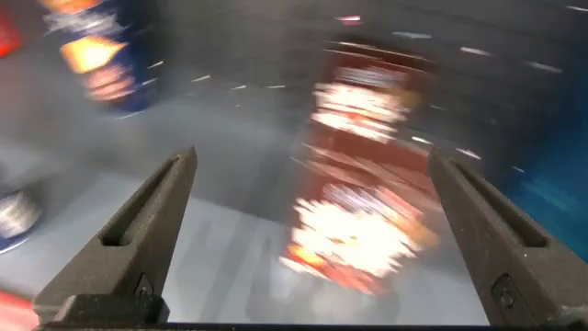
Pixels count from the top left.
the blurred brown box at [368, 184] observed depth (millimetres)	225
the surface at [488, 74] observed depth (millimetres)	356
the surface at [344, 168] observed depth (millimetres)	218
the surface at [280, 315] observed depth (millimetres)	282
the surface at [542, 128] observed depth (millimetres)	340
